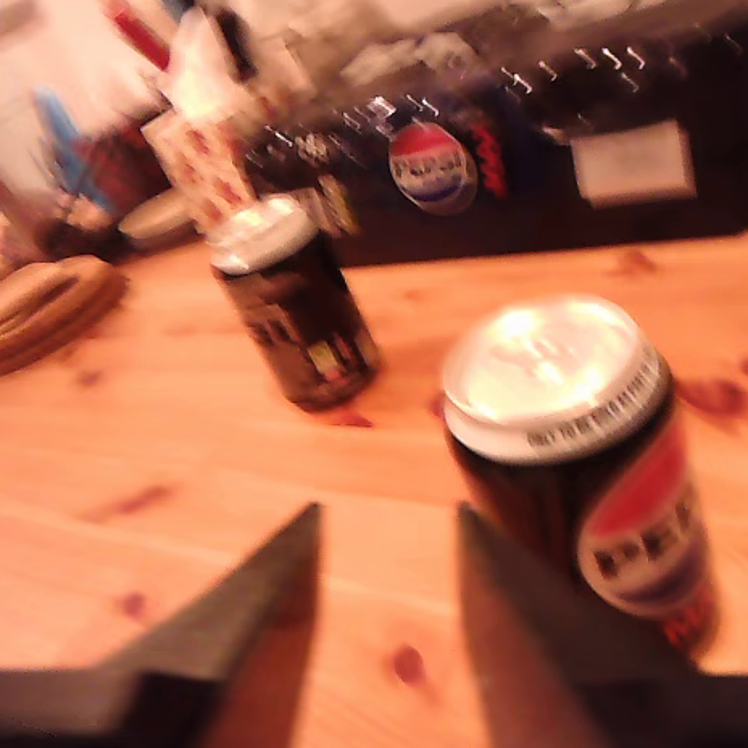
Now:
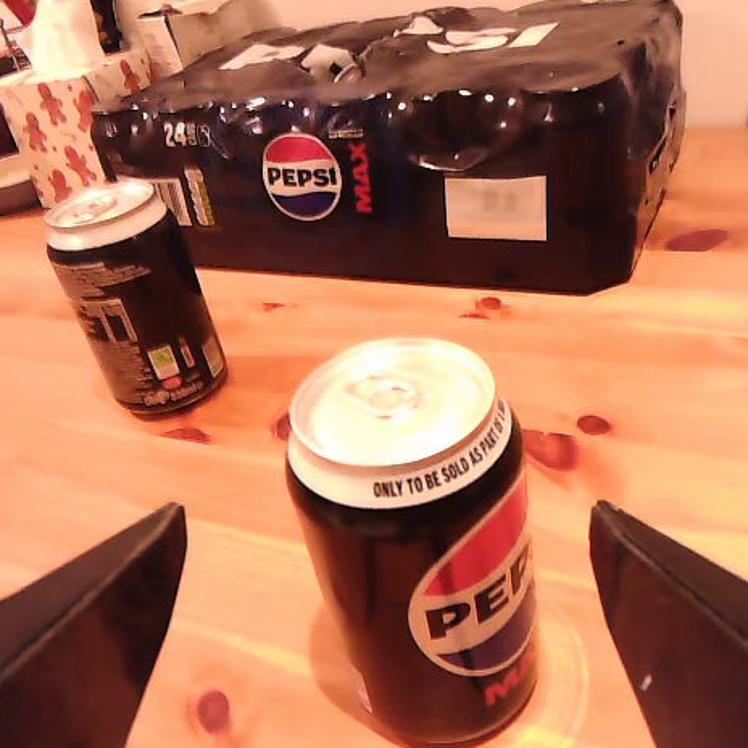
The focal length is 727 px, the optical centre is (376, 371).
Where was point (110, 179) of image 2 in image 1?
[254, 199]
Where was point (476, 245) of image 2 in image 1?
[612, 203]
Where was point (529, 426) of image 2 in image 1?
[687, 375]
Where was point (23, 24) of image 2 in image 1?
[161, 71]
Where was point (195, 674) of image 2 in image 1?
[387, 633]
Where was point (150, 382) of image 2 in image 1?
[313, 377]
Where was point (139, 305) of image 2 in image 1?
[296, 308]
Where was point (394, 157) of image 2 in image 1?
[516, 129]
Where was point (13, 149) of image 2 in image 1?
[167, 186]
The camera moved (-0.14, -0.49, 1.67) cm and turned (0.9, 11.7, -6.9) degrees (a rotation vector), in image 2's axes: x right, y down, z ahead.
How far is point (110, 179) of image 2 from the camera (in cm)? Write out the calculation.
Same point in image 1: (254, 199)
Lens distortion: small
Corrected for the turn = (254, 199) rotated by (-0.9, -11.7, 6.9) degrees = (117, 179)
Shift in x = 117 - 110 = 7 px, too small to triangulate
Estimated depth ≈ 55.4 cm
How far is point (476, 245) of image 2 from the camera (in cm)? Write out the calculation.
Same point in image 1: (612, 203)
Lens distortion: small
Corrected for the turn = (612, 203) rotated by (-0.9, -11.7, 6.9) degrees = (473, 242)
Shift in x = 473 - 476 = -3 px, too small to triangulate
Estimated depth ≈ 44.3 cm
